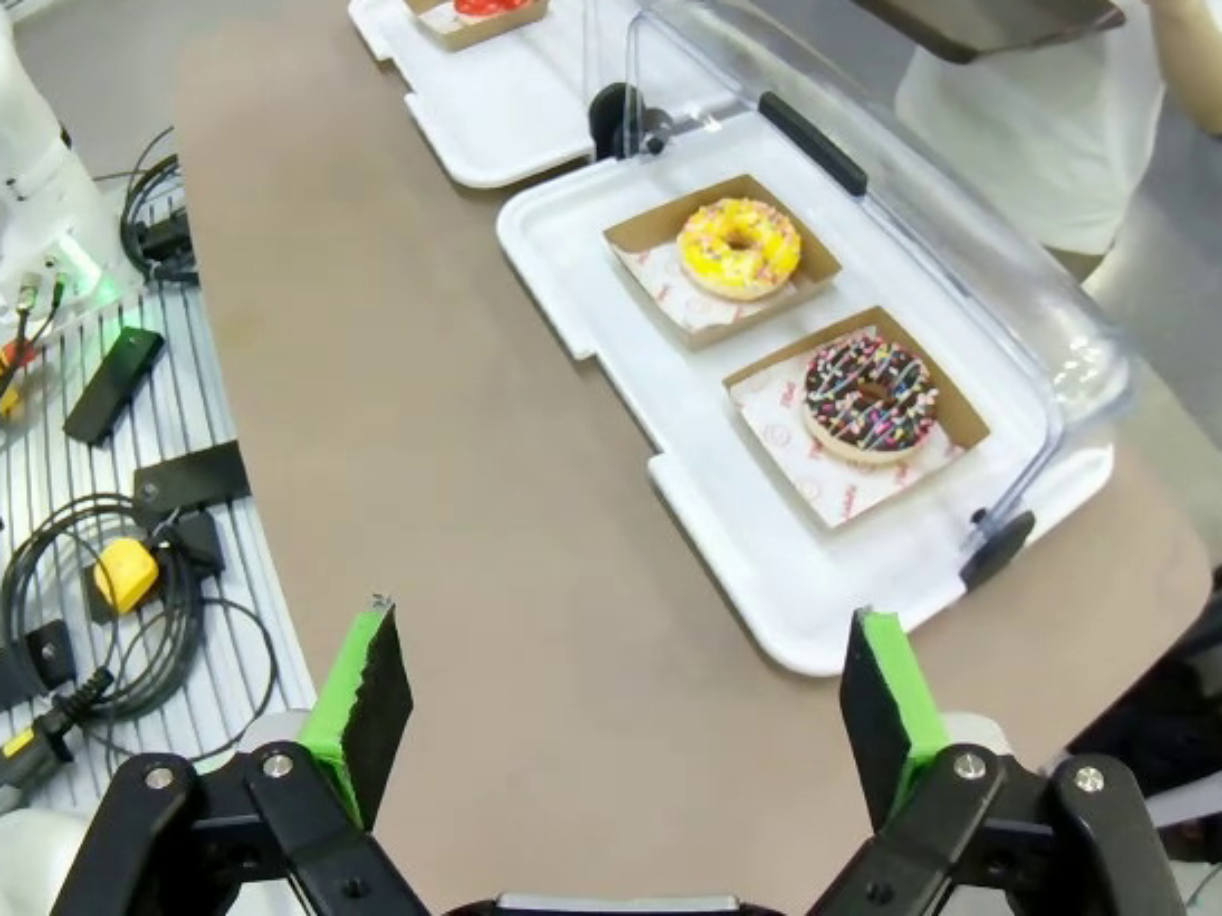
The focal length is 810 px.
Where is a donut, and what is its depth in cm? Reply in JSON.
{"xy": [740, 246], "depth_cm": 62.2}
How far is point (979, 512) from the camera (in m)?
0.449
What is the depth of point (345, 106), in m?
0.817
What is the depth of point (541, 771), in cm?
44.1
